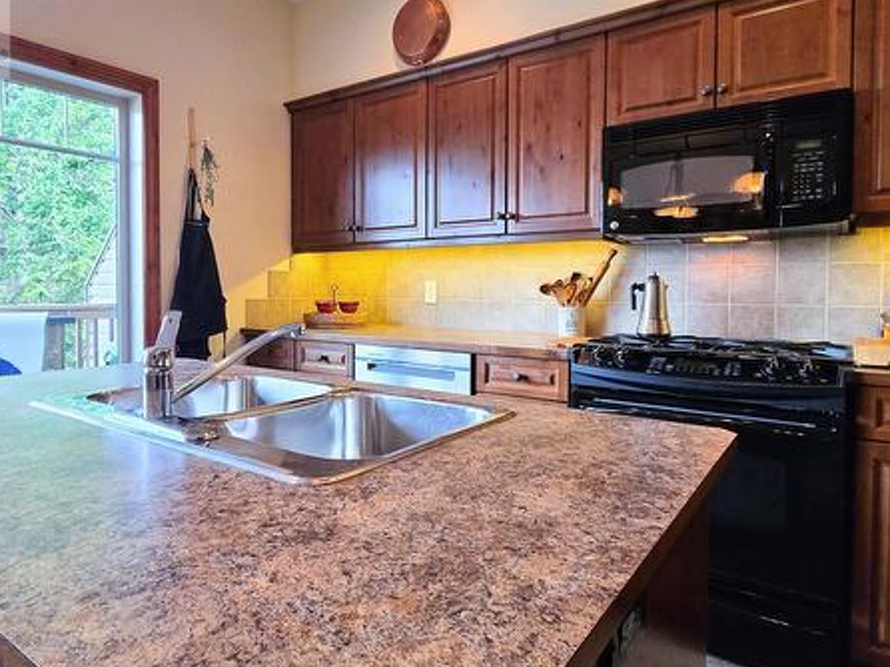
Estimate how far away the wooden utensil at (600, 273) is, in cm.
273.2
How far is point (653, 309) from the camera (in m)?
2.404
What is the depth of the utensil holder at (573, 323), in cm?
274.8
